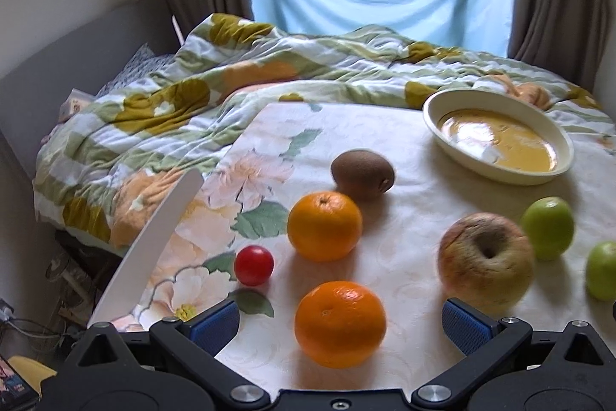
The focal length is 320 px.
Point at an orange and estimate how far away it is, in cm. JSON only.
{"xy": [340, 323], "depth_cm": 17.8}
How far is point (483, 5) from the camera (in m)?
1.128
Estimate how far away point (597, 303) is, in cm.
20.8
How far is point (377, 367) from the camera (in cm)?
19.7
